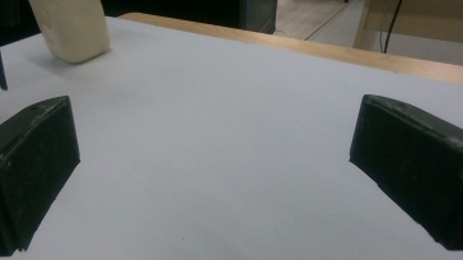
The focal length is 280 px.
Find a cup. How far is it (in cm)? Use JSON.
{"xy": [64, 0], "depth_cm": 36.6}
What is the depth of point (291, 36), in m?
2.325
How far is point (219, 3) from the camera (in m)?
1.535
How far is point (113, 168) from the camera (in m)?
0.239
